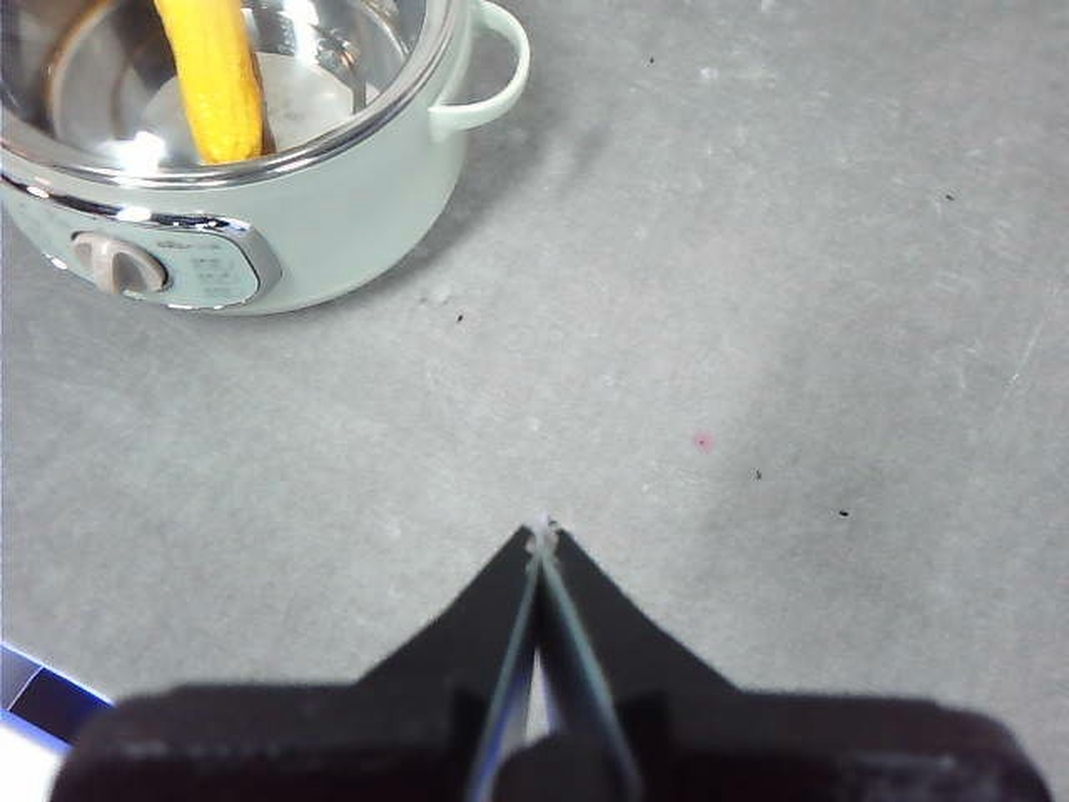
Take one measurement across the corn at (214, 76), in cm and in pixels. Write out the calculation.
Real span ≈ 3.7 cm
Opposite edges: (180, 85), (256, 67)
Span in the image = √((256 - 180)² + (85 - 67)²) = 78 px
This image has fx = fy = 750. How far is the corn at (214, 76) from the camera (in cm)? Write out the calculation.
Depth = focal length · real span / span in the image = 750 · 3.7 / 78 = 35.6 cm
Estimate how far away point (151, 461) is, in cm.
39.4
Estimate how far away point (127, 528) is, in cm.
38.1
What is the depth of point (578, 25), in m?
0.527
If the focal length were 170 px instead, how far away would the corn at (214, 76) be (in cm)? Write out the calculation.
Depth = focal length · real span / span in the image = 170 · 3.7 / 78 = 8.1 cm
